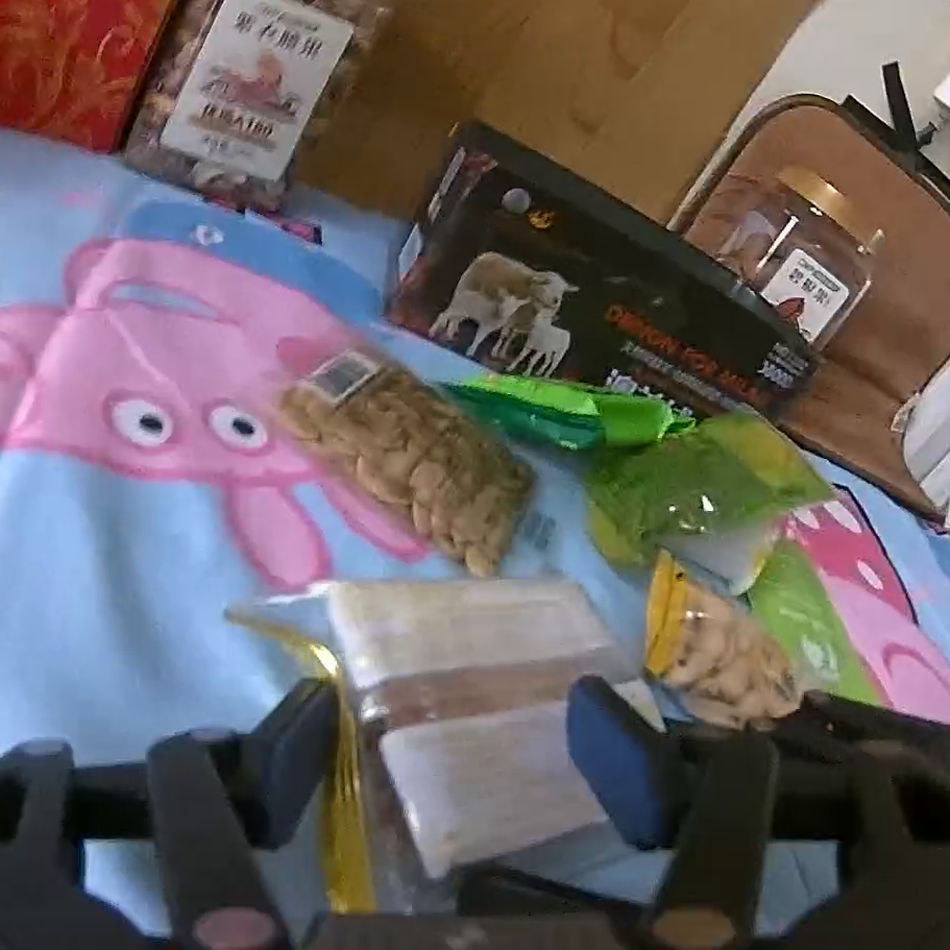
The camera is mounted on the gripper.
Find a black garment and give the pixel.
I don't see the black garment anywhere in the frame.
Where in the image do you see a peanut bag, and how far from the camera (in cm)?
(722, 659), 22.8 cm
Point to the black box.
(603, 312)
